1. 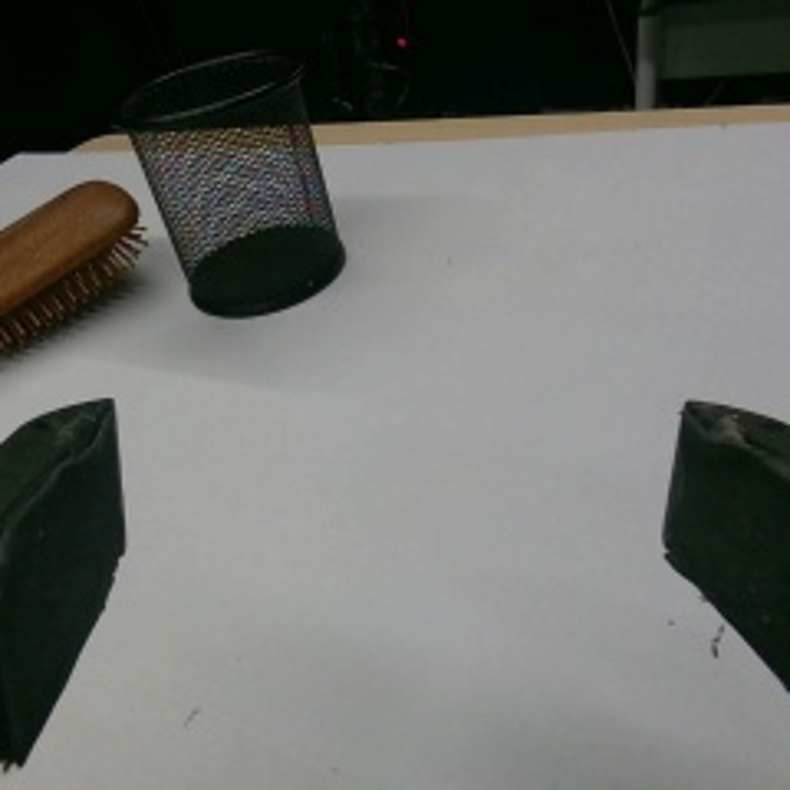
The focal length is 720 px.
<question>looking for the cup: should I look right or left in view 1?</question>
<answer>Left.</answer>
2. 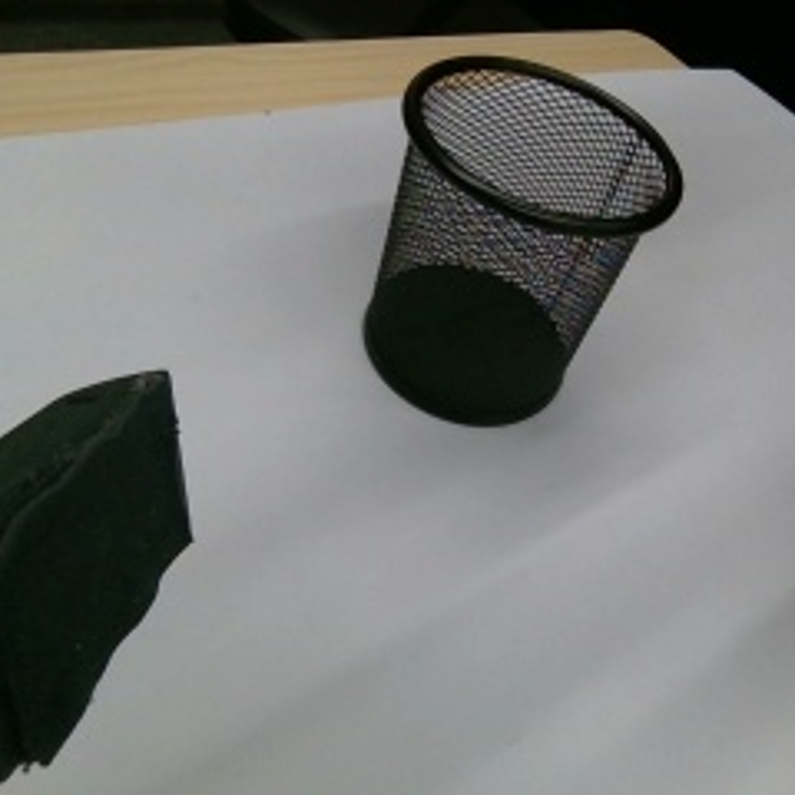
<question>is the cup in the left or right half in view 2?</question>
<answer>Right.</answer>
